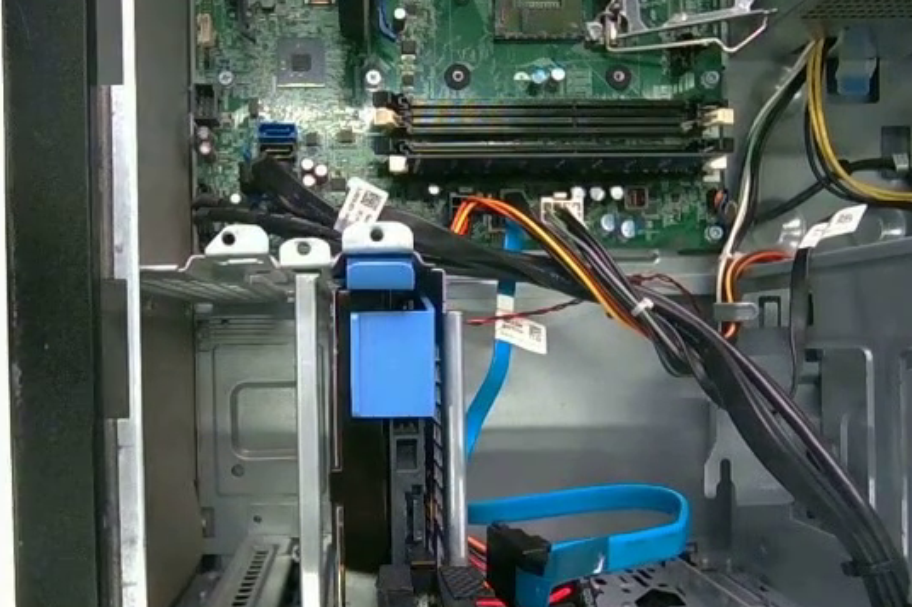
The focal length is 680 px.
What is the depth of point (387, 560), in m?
0.174
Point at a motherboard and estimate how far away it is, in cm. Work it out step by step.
Position in the image: (426, 62)
Edges: (193, 87), (723, 87)
Span in pixels = 723 − 193 = 530 px
True span ≈ 24.6 cm
Depth = focal length × true span ÷ span in pixels = 680 × 24.6 ÷ 530 = 31.6 cm
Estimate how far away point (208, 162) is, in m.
0.301
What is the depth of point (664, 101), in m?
0.308
